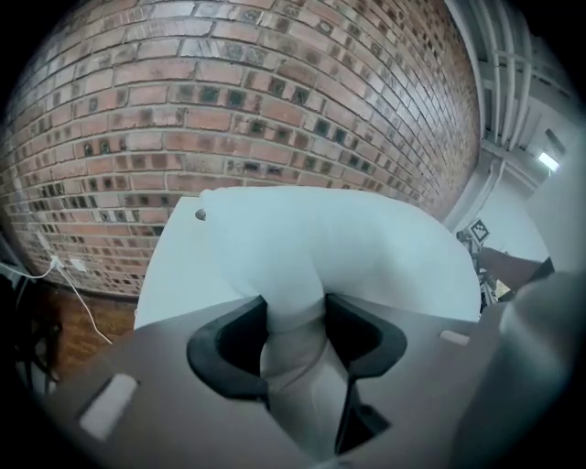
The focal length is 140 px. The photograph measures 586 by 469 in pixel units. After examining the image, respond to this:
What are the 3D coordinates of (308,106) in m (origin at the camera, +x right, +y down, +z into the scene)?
(0.039, -0.356, 0.313)

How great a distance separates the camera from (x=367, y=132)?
0.419m

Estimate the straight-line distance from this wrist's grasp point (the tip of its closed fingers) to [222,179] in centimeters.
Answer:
40.4

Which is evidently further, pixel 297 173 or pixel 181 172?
pixel 297 173

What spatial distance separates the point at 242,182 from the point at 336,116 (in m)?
0.369

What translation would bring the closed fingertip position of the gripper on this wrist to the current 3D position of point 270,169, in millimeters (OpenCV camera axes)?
(-83, -249, 298)

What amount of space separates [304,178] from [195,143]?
1.163 ft

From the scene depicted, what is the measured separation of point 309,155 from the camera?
1.374 ft

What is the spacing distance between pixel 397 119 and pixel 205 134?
718 millimetres

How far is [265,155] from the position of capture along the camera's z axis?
1.229ft

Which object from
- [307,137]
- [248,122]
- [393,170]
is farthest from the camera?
[393,170]

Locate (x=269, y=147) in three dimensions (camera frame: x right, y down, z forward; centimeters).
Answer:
(-7.2, -24.6, 36.2)

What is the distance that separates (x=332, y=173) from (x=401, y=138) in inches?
16.25

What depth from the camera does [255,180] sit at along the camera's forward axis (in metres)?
0.415

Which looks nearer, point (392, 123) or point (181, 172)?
point (181, 172)

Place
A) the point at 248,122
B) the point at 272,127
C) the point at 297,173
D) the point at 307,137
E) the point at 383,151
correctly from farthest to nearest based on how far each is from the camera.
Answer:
the point at 383,151, the point at 297,173, the point at 307,137, the point at 272,127, the point at 248,122

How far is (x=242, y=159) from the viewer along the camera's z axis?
14.11 inches

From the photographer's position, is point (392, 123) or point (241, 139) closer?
point (241, 139)

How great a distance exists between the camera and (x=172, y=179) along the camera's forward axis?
0.306 metres

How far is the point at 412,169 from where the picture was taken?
63.9 cm

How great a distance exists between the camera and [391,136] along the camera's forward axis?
0.454 meters

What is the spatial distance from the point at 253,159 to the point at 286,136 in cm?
11.9

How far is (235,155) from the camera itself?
0.343 metres

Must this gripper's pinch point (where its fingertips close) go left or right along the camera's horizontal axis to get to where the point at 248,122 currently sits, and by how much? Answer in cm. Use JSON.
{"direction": "left", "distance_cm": 12.8}

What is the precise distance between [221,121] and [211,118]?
0.088ft

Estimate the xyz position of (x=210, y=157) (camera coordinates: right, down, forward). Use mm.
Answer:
(-232, -204, 318)
